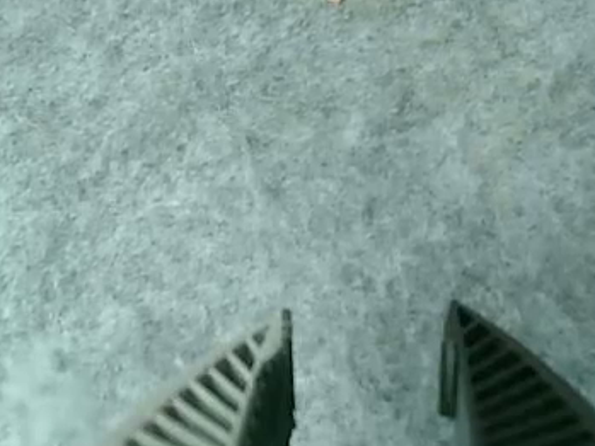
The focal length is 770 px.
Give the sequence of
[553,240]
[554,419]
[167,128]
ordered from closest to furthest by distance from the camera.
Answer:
[554,419] → [553,240] → [167,128]

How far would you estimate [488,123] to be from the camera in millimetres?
160

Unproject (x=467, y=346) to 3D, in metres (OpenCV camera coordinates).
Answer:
(0.026, 0.019, 0.116)

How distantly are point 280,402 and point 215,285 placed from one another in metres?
0.058

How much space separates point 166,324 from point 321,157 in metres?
0.049

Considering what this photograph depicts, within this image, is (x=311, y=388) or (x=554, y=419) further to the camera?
(x=311, y=388)

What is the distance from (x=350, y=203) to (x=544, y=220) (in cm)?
4.1

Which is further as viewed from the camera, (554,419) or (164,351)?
(164,351)

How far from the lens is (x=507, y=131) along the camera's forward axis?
0.518 ft

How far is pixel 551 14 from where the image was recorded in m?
0.163

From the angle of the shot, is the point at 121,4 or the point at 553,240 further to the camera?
the point at 121,4

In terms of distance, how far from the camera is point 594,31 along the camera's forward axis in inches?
6.23

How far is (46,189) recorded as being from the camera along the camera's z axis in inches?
7.73

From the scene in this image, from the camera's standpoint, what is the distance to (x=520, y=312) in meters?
0.145

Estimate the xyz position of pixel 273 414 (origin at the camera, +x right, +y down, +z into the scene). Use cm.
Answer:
(-0.3, 2.7, 11.3)

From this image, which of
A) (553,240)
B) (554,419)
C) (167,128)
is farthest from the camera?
(167,128)

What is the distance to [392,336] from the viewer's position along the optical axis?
0.500 feet

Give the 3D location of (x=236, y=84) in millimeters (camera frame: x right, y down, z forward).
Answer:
(-15, -34, 187)

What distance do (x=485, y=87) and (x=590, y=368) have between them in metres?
0.062

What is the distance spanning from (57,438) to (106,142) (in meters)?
0.070

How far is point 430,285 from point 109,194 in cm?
8.2

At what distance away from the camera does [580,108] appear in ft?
0.505

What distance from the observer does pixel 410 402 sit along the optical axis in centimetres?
14.7
